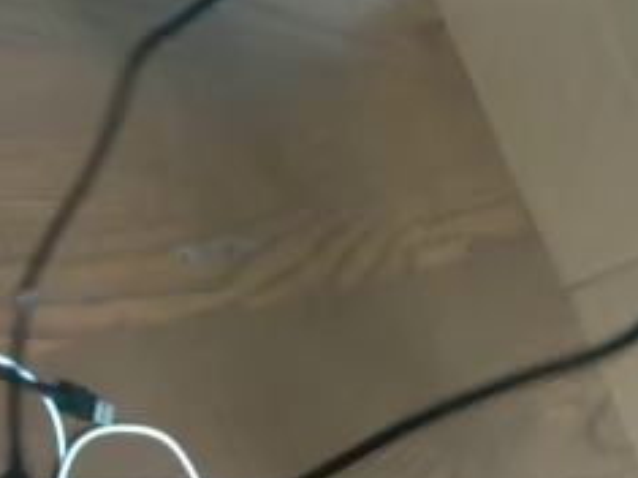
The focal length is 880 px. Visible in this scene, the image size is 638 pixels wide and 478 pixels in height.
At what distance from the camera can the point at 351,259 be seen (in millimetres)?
721

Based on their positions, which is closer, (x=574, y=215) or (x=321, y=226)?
(x=321, y=226)

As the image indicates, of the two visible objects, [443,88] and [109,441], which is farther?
[443,88]

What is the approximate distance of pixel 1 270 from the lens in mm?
479

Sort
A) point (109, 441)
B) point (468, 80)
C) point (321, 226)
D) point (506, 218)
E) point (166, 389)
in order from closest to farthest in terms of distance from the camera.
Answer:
point (109, 441)
point (166, 389)
point (321, 226)
point (506, 218)
point (468, 80)

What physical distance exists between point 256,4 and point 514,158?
14.67 inches

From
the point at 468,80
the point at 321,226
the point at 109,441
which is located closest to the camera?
the point at 109,441

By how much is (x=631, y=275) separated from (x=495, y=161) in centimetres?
19.3

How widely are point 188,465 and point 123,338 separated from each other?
0.085 meters

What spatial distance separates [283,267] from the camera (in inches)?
25.85

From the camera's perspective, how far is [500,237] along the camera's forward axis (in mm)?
929

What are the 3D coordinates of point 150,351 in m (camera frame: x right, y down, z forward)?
(-0.102, 0.068, 0.531)

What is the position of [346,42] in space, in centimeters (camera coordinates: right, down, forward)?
(2.6, -19.0, 85.9)

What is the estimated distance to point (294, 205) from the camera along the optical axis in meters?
0.695

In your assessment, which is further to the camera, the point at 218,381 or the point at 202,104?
the point at 202,104

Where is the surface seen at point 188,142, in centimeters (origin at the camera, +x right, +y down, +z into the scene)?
(-9.4, -6.9, 63.3)

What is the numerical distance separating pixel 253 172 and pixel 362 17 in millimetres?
306

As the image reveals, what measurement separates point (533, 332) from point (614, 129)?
0.230 meters

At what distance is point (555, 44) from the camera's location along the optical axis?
3.145 feet

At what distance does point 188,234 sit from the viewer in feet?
1.953

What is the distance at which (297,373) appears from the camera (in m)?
0.618

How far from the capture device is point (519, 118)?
0.990m

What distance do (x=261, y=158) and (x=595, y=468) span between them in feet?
1.553
